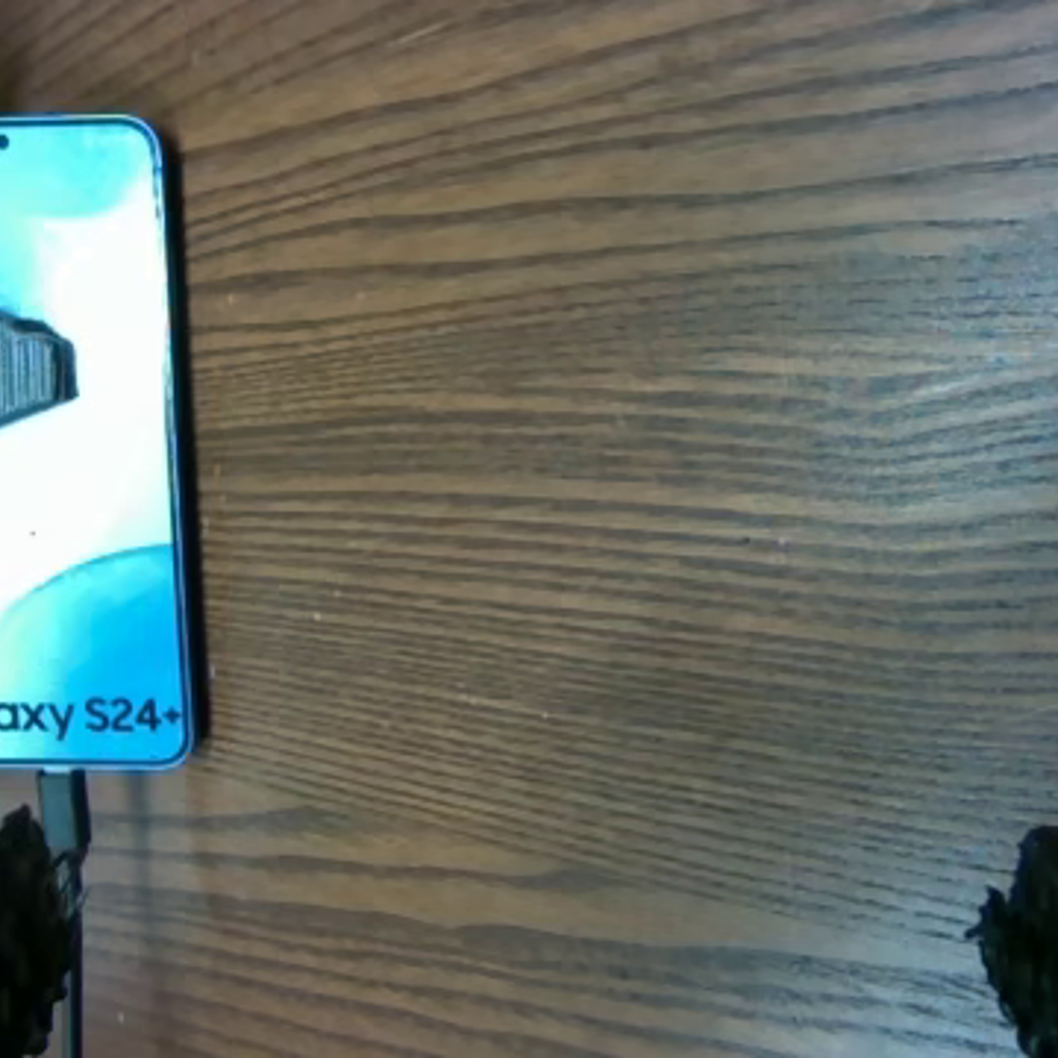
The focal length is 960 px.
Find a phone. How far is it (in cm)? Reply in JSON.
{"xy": [10, 204], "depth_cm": 22.7}
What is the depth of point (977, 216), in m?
0.14
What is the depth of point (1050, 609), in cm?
13.6
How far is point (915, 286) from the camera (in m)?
0.14
